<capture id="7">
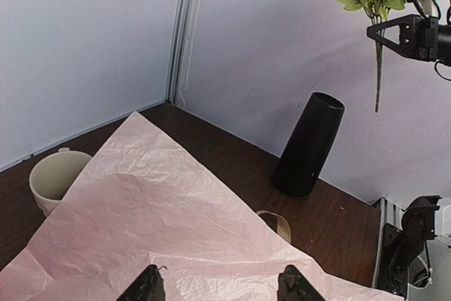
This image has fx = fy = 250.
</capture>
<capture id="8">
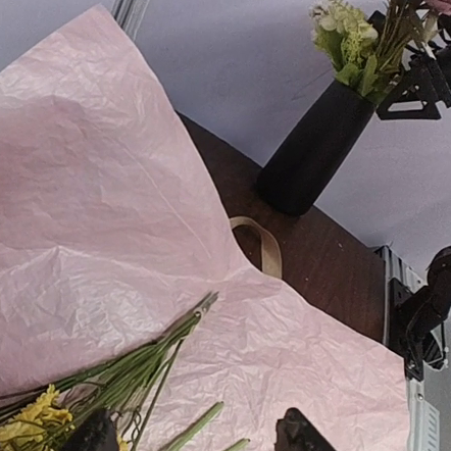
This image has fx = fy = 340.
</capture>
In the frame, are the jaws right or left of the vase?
left
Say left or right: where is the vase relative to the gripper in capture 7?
right
